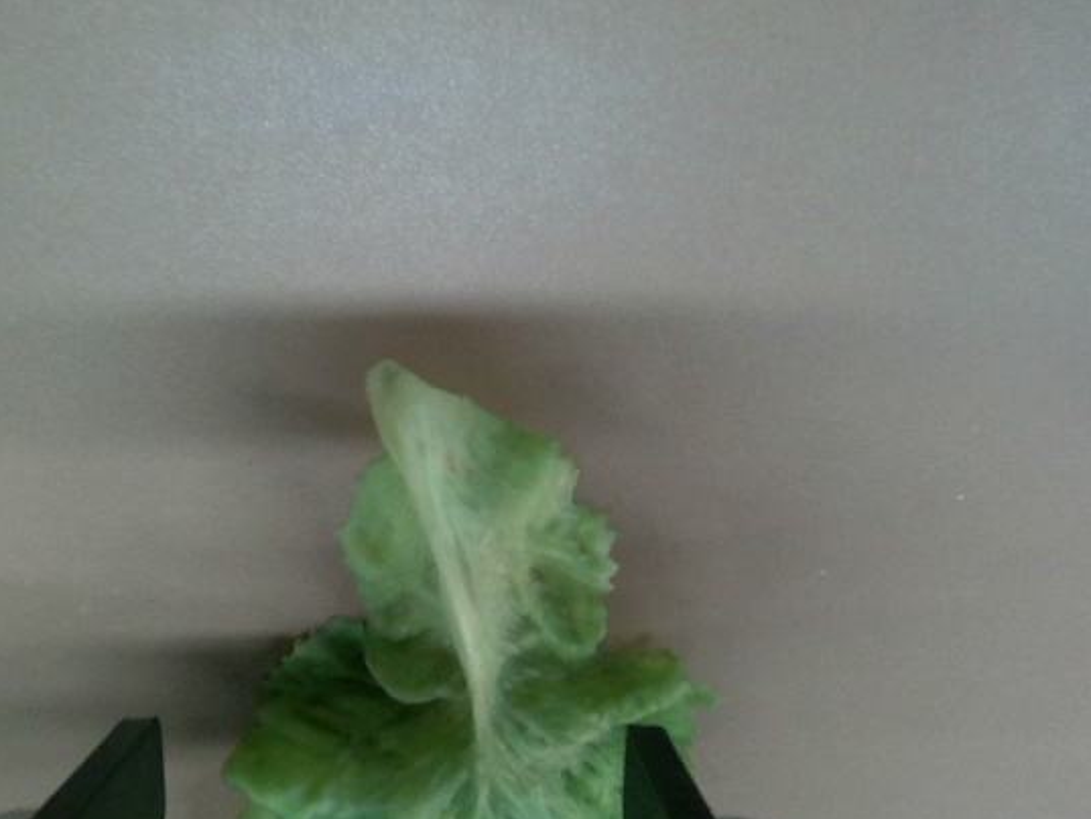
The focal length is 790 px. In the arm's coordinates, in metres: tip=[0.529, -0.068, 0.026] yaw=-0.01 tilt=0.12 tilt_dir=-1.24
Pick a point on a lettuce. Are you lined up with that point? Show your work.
Lettuce: pixel (427, 769)
Going straight down, the gripper lands at: (401, 702)
Offset right in the image ≈ 0.006 m
Offset up in the image ≈ -0.018 m
Image right, in the arm's axes = (cos(yaw), sin(yaw)) = (cos(-0.01), sin(-0.01)) = (1.000, -0.010)
Image up, in the arm's axes = (-sin(yaw), cos(yaw)) = (0.010, 1.000)
Move = offset right · image right + offset up · image up = 0.006 · (1.000, -0.010) + (-0.018) · (0.010, 1.000) = (0.006, -0.018) m
New position = tip + move = (0.529, -0.068) + (0.006, -0.018) = (0.535, -0.086) m
Distance to move = √(0.006² + (-0.018)²) = 0.019 m
Lined up (within 0.02 m)? 0.019 < 0.02, so yes
